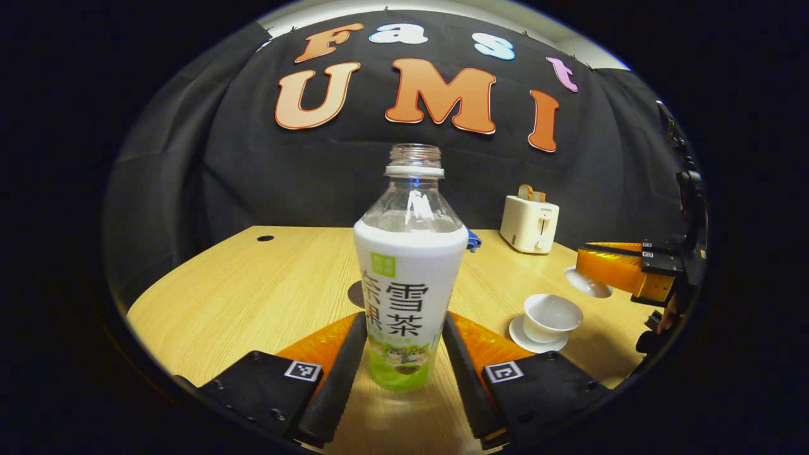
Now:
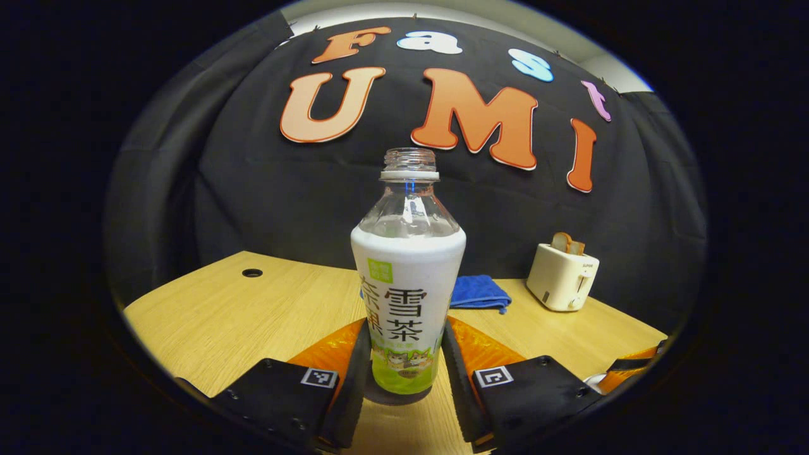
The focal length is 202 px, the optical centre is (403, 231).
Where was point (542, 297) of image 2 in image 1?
[511, 240]
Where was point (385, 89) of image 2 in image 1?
[361, 80]
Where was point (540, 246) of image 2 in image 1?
[507, 198]
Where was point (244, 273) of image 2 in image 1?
[258, 239]
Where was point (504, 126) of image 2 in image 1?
[463, 100]
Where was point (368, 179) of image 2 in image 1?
[356, 153]
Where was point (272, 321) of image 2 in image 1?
[288, 263]
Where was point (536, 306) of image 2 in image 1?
[507, 249]
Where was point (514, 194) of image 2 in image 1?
[477, 155]
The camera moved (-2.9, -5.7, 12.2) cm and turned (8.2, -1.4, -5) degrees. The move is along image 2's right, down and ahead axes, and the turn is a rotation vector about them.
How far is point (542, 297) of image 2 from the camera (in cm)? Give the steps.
Same point in image 1: (511, 240)
Lens distortion: too large to triangulate
Estimated depth ≈ 42.1 cm
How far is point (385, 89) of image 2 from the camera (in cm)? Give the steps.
Same point in image 1: (361, 80)
Lens distortion: too large to triangulate
Estimated depth ≈ 39.4 cm
